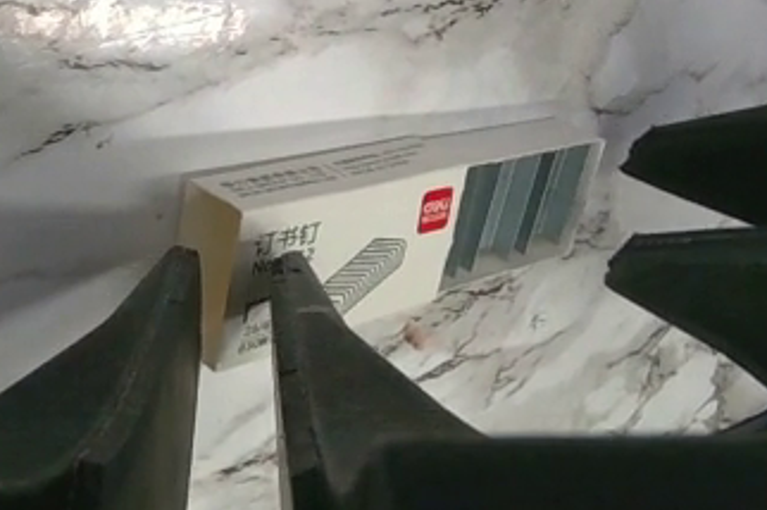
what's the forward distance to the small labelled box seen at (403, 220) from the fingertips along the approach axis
1.8 cm
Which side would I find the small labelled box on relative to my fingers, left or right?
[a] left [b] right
[b] right
